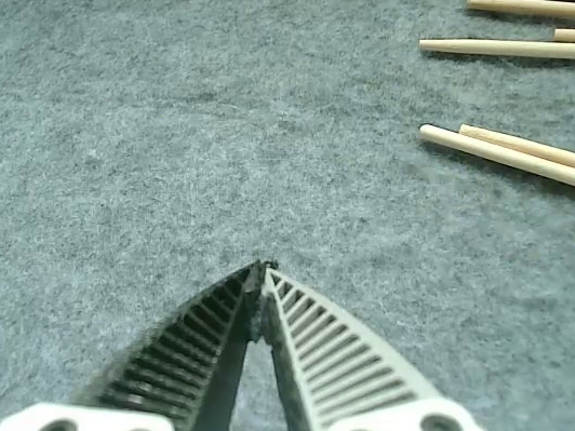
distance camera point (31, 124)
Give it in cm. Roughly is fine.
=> 24 centimetres
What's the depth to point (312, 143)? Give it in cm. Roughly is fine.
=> 20 centimetres
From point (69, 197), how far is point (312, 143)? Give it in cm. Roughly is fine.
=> 11 centimetres
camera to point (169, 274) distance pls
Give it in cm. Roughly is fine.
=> 19 centimetres
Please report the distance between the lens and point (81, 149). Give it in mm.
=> 222 millimetres
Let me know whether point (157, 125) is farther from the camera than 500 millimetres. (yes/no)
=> no
